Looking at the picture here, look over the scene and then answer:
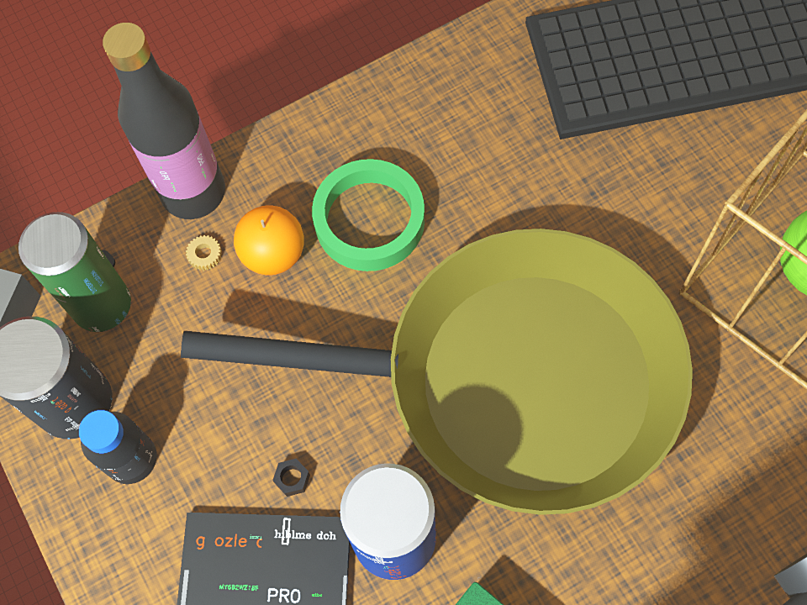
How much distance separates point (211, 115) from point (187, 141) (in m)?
1.163

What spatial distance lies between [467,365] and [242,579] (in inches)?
9.89

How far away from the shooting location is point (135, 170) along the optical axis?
1.977 metres

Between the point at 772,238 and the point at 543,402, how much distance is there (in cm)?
23.5

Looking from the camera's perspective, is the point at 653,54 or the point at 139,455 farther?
the point at 653,54

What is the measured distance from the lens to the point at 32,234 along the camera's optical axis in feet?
2.766

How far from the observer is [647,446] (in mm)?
878

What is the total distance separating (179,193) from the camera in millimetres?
946

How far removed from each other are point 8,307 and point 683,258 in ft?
1.883

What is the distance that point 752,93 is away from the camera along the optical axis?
1005mm

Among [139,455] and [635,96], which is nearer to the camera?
[139,455]

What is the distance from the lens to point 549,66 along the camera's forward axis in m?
1.022

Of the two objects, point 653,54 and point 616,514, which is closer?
point 616,514

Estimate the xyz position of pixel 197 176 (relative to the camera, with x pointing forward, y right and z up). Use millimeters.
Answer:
(934, -173, 106)

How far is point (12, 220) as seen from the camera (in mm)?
1949

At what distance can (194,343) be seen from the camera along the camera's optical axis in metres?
0.870

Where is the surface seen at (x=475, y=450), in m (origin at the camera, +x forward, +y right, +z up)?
(0.902, 0.059, -0.121)
